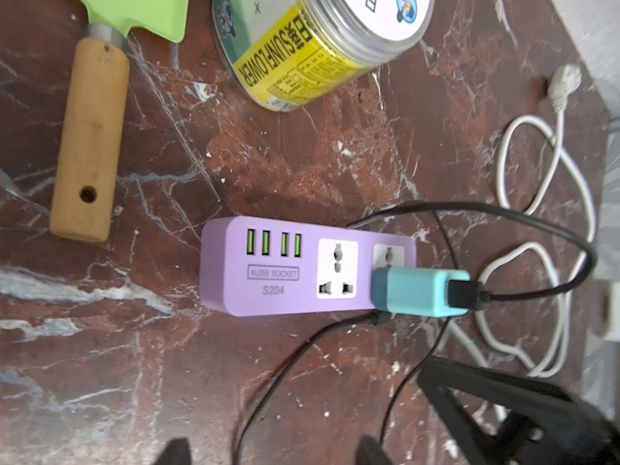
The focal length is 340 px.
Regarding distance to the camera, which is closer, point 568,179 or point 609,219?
point 568,179

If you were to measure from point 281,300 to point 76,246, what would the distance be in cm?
10.5

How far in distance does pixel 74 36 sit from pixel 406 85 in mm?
253

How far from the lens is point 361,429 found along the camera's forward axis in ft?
0.89

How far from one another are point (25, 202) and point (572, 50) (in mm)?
728

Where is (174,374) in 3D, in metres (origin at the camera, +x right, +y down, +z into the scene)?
(-0.075, 0.073, 0.176)

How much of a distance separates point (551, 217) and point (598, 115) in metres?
0.28

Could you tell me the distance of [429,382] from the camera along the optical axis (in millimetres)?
228

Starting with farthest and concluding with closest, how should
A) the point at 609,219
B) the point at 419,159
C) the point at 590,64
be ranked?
1. the point at 609,219
2. the point at 590,64
3. the point at 419,159

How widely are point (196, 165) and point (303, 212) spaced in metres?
0.08

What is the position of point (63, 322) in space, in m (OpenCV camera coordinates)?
(-0.114, 0.039, 0.144)

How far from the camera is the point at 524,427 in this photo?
0.20m

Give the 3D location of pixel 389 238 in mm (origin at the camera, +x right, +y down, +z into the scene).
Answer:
(54, 5, 249)

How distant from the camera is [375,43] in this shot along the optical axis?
159 mm

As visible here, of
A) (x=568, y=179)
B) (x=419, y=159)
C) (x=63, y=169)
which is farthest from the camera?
(x=568, y=179)

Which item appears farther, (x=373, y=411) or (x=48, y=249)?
(x=373, y=411)

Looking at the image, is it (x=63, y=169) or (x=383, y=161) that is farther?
(x=383, y=161)

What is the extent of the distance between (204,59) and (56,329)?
0.503 feet

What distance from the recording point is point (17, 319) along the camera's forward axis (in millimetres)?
133

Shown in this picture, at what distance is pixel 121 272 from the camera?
0.529 ft

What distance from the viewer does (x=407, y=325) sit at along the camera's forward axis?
314mm

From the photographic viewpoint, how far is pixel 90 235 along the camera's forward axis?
131 mm

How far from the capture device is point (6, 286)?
5.17 inches
